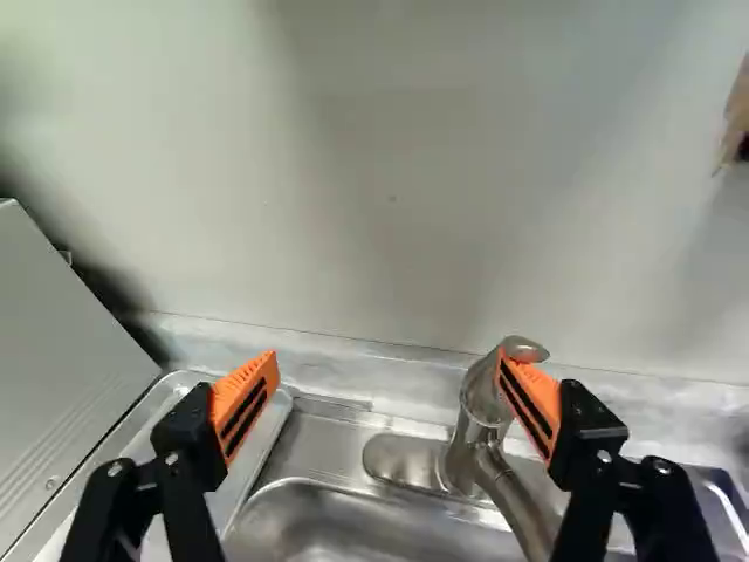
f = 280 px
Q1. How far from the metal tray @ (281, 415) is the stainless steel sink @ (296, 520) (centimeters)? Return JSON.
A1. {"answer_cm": 13.6}

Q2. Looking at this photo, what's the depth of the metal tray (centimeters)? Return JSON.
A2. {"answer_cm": 40.5}

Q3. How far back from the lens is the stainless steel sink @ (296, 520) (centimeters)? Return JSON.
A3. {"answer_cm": 37.2}

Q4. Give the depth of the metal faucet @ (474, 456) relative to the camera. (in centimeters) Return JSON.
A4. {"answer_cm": 24.6}

